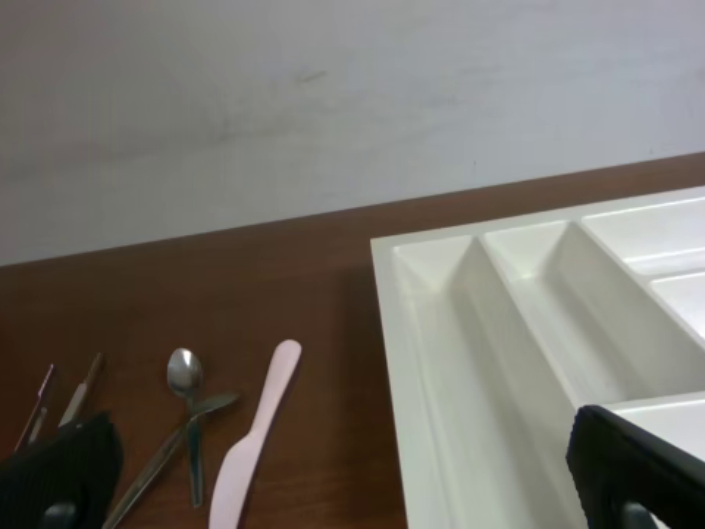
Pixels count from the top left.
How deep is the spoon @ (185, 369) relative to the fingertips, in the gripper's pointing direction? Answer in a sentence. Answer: It's 0.224 metres.
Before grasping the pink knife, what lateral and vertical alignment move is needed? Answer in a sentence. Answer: That's 0.070 metres to the left and 0.176 metres down.
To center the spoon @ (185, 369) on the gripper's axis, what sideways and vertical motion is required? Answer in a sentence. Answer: The alignment correction needed for the spoon @ (185, 369) in the tool frame is 0.126 metres to the left and 0.162 metres down.
